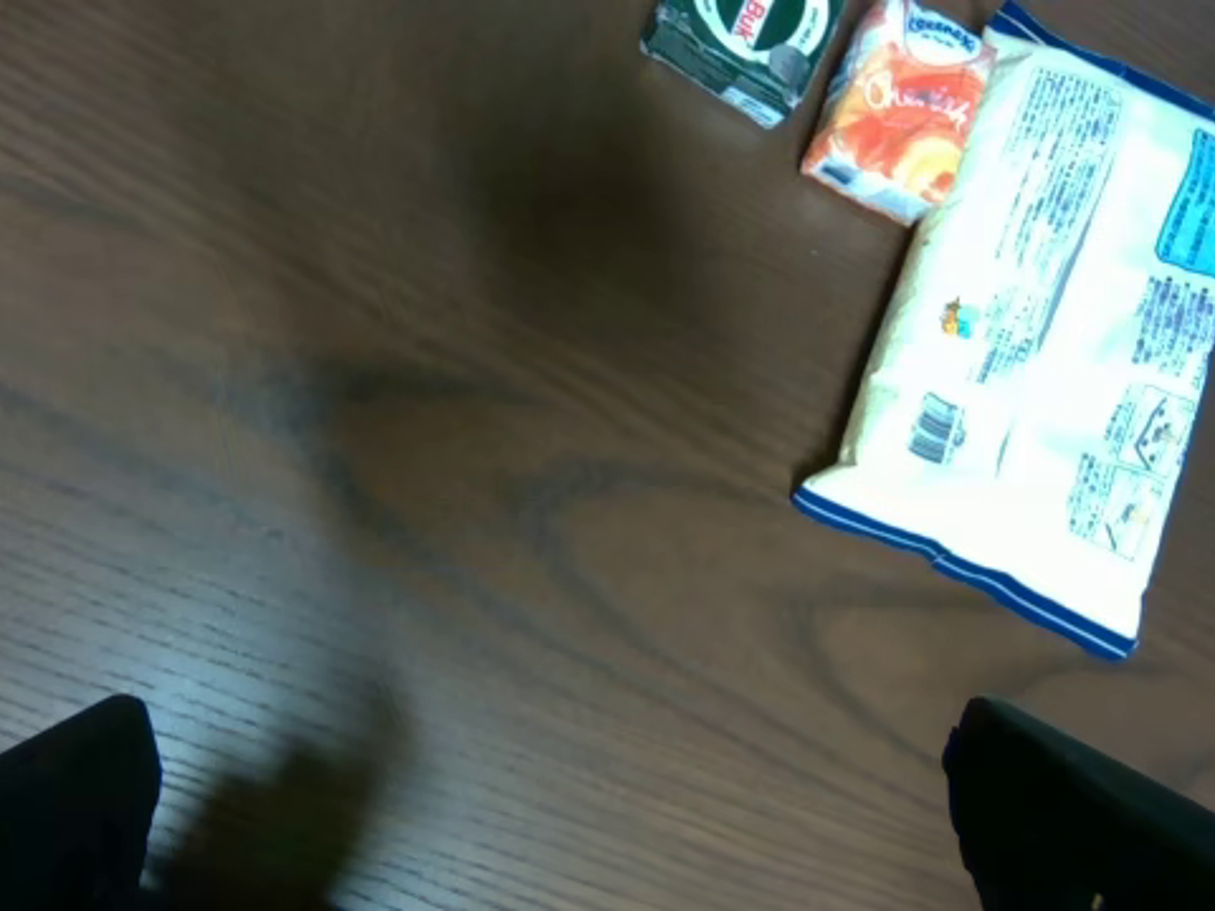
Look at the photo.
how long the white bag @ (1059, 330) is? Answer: Approximately 200 mm
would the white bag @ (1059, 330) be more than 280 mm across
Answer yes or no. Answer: No
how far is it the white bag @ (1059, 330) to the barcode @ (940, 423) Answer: Approximately 57 mm
